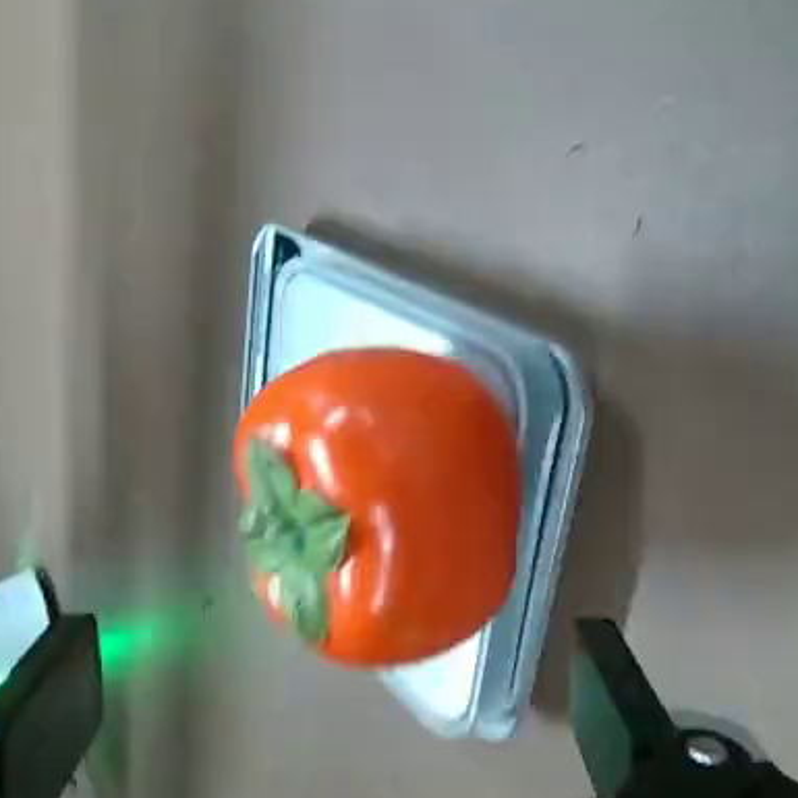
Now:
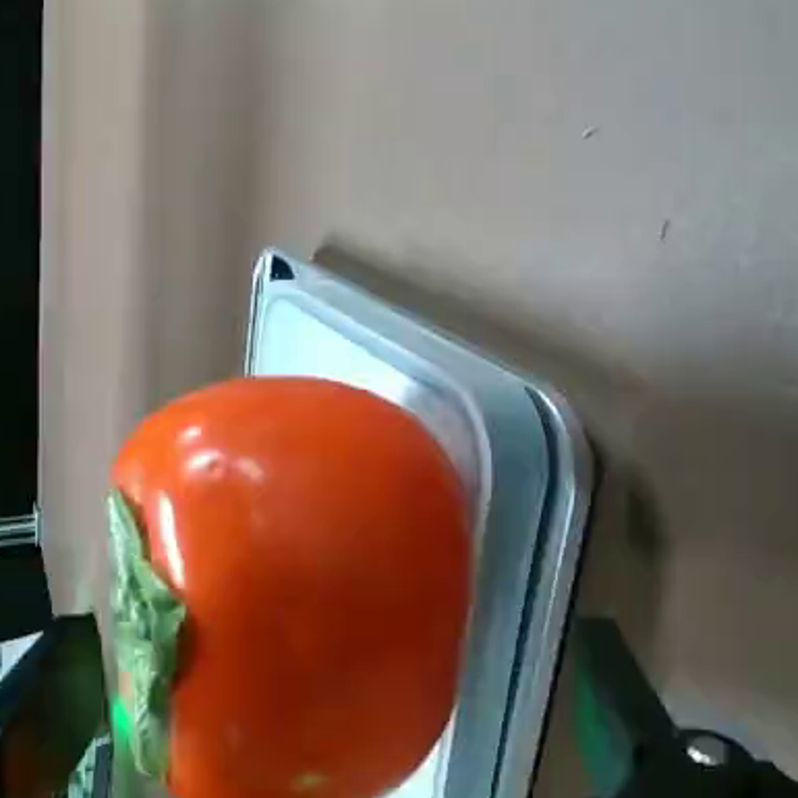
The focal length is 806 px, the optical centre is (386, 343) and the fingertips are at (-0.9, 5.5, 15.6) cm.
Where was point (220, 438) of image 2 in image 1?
[345, 396]
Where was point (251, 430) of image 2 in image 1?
[364, 388]
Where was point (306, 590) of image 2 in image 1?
[420, 499]
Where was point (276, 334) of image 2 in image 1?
[300, 305]
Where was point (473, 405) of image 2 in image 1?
[511, 361]
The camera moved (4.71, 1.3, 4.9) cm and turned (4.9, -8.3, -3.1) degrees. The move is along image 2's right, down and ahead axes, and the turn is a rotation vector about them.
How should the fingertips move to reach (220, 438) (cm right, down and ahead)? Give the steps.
Same point in image 1: (345, 396)
Lens distortion: small
Corrected for the turn = (345, 396) rotated by (-4.9, 8.3, 3.1) degrees = (457, 467)
Parallax in x = 457 - 220 = 237 px
Pixels from centre = 457 - 386 = 71 px
Depth = (focal length × move right - pixels from centre × move ahead) / parallax = (806 × 4.71 - 71 × 4.9) / 237 = (3796.26 - 347.9) / 237 = 3448.36 / 237 = 14.6 cm
Right of the camera = (x - centre x) × depth / focal length = (220 - 386) × 14.6 / 806 = -3.0 cm
Down from the camera = (y - centre y) × depth / focal length = (438 - 343) × 14.6 / 806 = 1.7 cm
Offset = (right, down, depth) - fingertips = (-3.0, 1.7, 14.6) - (-0.9, 5.5, 15.6) = (-2.1, -3.8, -1.0) cm
Would the fingertips close on that exact spot? no
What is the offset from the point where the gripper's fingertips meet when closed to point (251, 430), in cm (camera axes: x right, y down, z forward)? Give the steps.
Same point in image 1: (364, 388)
Lens distortion: small
Corrected for the turn = (364, 388) rotated by (-4.9, 8.3, 3.1) degrees = (477, 460)
Parallax in x = 477 - 251 = 226 px
Pixels from centre = 477 - 386 = 91 px
Depth = (focal length × move right - pixels from centre × move ahead) / parallax = (806 × 4.71 - 91 × 4.9) / 226 = (3796.26 - 445.9) / 226 = 3350.36 / 226 = 14.8 cm
Right of the camera = (x - centre x) × depth / focal length = (251 - 386) × 14.8 / 806 = -2.5 cm
Down from the camera = (y - centre y) × depth / focal length = (430 - 343) × 14.8 / 806 = 1.6 cm
Offset = (right, down, depth) - fingertips = (-2.5, 1.6, 14.8) - (-0.9, 5.5, 15.6) = (-1.6, -3.9, -0.8) cm
Would the fingertips close on that exact spot? no
